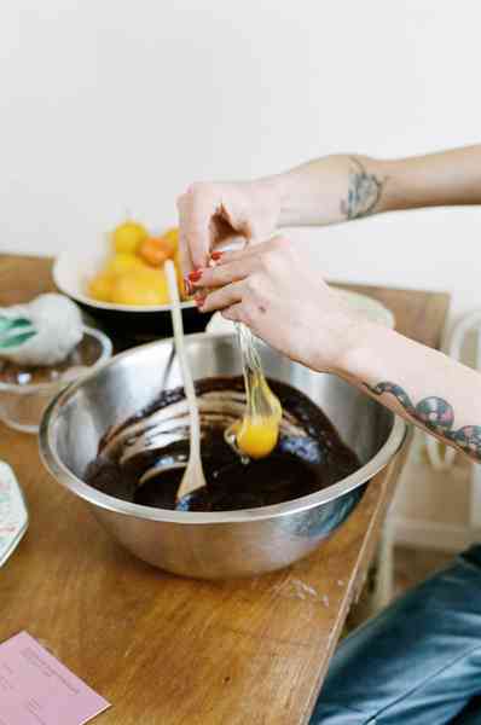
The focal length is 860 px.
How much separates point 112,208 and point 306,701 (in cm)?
104

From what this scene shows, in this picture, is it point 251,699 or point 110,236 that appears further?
point 110,236

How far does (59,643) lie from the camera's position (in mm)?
724

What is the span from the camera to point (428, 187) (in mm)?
1107

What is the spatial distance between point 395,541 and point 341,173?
0.93m

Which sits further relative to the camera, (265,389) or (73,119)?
(73,119)

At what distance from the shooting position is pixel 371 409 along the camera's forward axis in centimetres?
87

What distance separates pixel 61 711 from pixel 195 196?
1.66 feet

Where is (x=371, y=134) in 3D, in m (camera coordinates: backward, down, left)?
(-1.32, -0.35, -0.20)

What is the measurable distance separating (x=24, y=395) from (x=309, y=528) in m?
0.45

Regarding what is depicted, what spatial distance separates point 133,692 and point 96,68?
3.45ft

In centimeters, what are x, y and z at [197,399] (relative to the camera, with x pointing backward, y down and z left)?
(-96, 4, 5)

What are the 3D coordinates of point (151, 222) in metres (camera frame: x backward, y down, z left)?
(-1.51, -0.24, 0.15)

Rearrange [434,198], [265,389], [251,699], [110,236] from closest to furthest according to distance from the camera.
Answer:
[251,699] < [265,389] < [434,198] < [110,236]

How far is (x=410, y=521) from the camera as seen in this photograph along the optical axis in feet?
5.66

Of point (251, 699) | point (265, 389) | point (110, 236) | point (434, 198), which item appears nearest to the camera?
point (251, 699)

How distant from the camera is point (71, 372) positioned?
1083mm

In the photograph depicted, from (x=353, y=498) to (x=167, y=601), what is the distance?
0.62ft

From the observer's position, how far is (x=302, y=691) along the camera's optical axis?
26.3 inches

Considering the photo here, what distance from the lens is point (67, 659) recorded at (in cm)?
71

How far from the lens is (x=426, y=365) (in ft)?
2.29

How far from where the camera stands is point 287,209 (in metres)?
1.03

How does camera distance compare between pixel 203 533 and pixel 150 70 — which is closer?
pixel 203 533
